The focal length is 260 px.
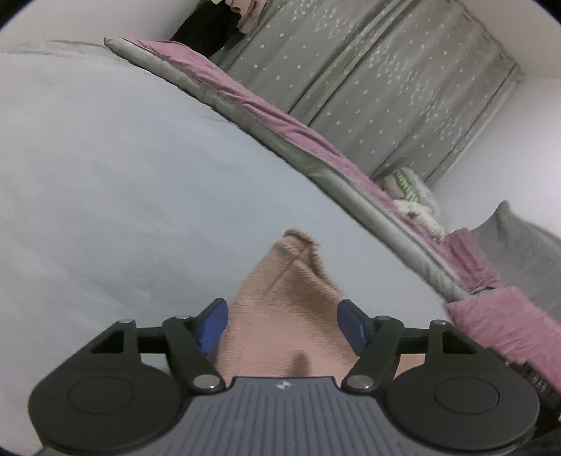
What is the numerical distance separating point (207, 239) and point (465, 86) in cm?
275.1

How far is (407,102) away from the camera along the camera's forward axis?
1901mm

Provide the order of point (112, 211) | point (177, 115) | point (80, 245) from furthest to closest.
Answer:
point (177, 115) → point (112, 211) → point (80, 245)

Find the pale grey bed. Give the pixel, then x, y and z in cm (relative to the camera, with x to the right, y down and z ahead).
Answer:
(133,196), at (-16.4, -4.9, 24.6)

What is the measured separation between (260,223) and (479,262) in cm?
121.5

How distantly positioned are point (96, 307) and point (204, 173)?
0.964 ft

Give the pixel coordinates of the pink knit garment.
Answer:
(291, 316)

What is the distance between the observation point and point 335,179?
2.579 feet

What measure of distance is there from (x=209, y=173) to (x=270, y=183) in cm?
17.6

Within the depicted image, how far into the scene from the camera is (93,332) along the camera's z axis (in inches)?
5.04

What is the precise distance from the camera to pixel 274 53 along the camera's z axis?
6.102ft

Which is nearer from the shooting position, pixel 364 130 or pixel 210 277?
pixel 210 277

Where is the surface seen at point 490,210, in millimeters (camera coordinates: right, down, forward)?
(1492, -232, 1464)

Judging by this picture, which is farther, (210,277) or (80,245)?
(210,277)

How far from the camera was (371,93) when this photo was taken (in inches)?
75.43

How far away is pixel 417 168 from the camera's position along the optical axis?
2.207 m

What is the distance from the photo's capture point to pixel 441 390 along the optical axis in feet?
0.162

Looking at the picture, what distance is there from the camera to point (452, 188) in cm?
199.0

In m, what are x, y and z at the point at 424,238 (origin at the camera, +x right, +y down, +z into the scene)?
(0.518, -0.014, 0.879)
